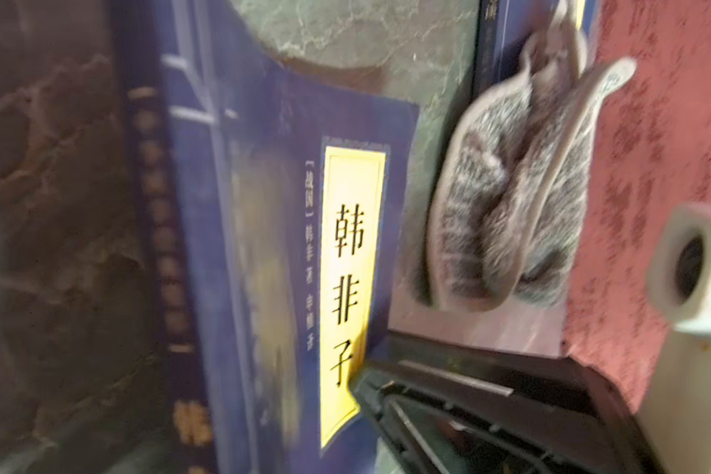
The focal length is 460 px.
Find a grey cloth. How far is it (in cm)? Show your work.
Location: (509, 205)
Opposite edges: (477, 311), (573, 7)
Apparent span = √((573 - 477)² + (311 - 7)²) = 319 px
Physical span ≈ 16.8 cm
Distance = focal length × physical span / apparent span = 460 × 16.8 / 319 = 24.2 cm
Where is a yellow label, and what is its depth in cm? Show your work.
Location: (352, 168)
Opposite edges: (331, 438), (355, 149)
Apparent span = √((355 - 331)² + (438 - 149)²) = 290 px
Physical span ≈ 8.8 cm
Distance = focal length × physical span / apparent span = 460 × 8.8 / 290 = 14.0 cm
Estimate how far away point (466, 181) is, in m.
0.218
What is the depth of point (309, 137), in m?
0.120
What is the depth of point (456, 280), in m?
0.229
